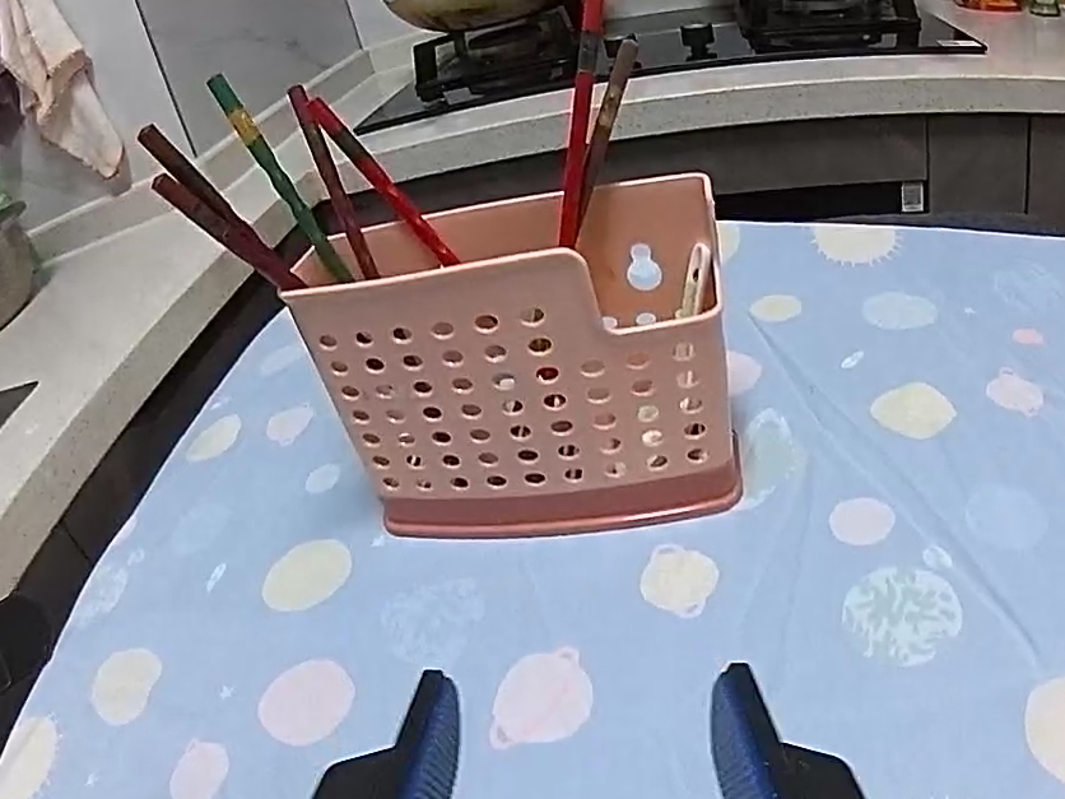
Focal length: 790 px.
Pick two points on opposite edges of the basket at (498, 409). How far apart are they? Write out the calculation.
Actual span ≈ 16.0 cm
Opposite edges: (492, 203), (540, 534)
Span in pixels = √((540 − 492)² + (534 − 203)²) = 334 px
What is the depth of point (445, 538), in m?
0.400
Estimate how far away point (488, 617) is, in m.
0.354
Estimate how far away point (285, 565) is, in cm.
40.9
